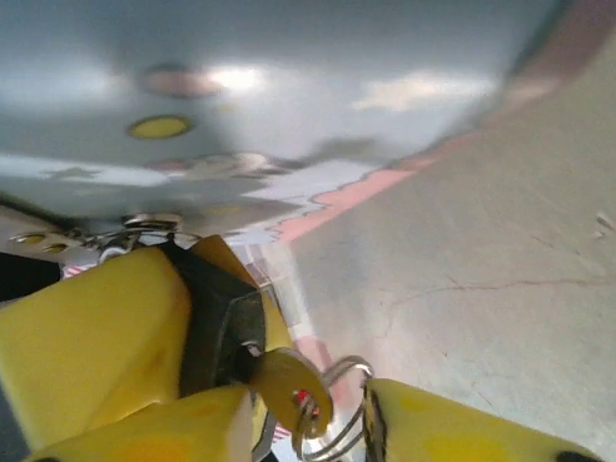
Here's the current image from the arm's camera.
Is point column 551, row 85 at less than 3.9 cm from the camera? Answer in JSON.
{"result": false}

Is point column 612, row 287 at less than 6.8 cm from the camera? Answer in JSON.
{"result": false}

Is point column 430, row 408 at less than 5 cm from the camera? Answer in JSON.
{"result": false}

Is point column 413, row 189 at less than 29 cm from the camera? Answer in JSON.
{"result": true}

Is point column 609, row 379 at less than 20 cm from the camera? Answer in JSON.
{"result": true}

